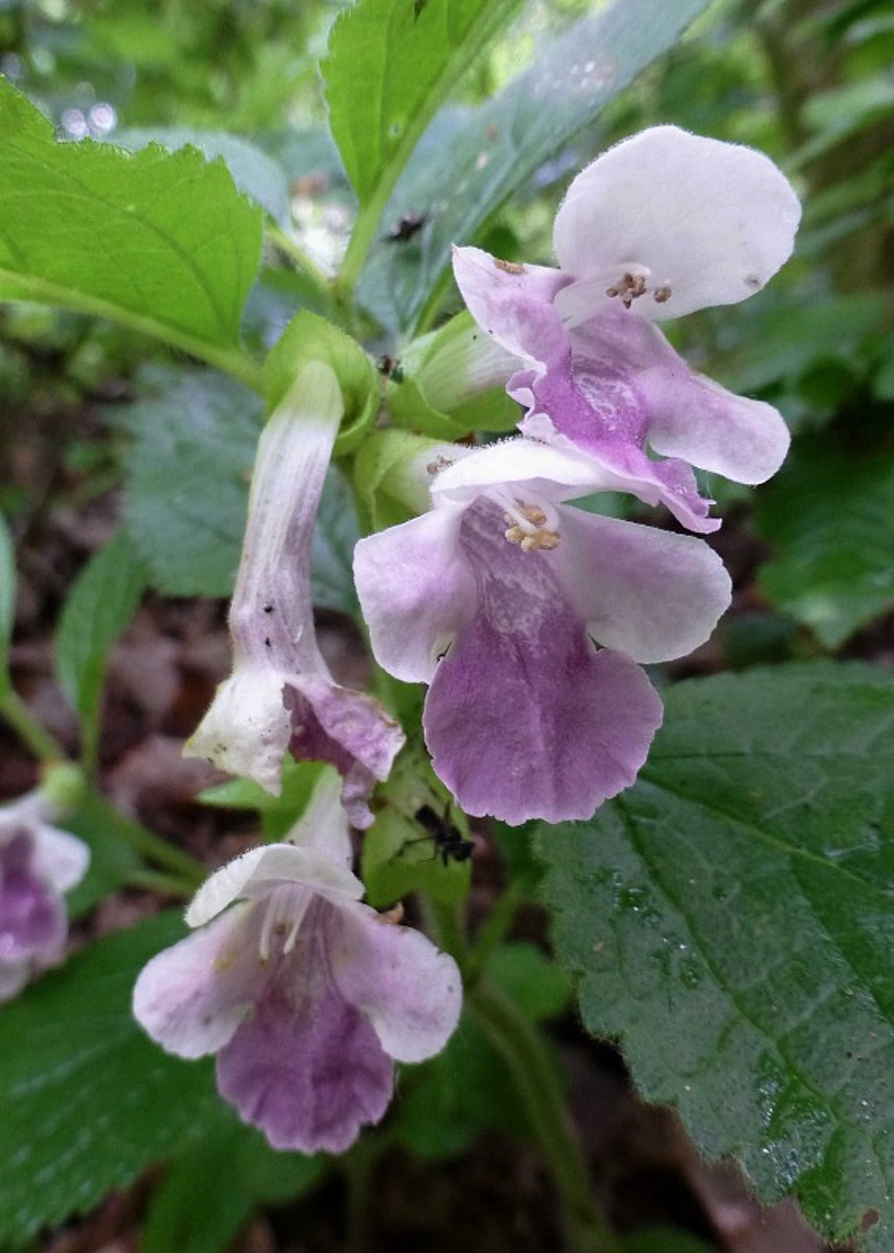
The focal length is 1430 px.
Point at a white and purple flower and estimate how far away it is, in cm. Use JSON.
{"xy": [285, 628], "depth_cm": 10.7}
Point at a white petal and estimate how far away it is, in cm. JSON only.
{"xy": [678, 218], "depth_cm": 10.6}
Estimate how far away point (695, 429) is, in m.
0.106
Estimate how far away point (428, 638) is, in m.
0.101
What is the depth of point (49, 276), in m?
0.113
